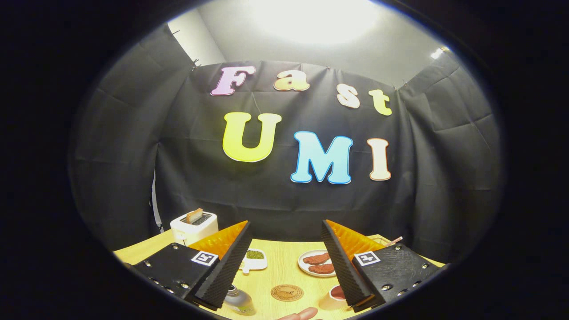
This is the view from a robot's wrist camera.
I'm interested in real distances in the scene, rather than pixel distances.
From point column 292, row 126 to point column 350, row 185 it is 46.6 cm.
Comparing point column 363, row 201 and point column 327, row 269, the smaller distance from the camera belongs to point column 327, row 269.
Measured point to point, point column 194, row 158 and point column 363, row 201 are 95.8 cm apart.
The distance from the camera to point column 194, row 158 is 66.8 cm.
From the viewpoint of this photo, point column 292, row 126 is 73.1 cm away.
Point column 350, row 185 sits 71.9 cm from the camera.
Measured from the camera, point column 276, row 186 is 68.8 cm away.
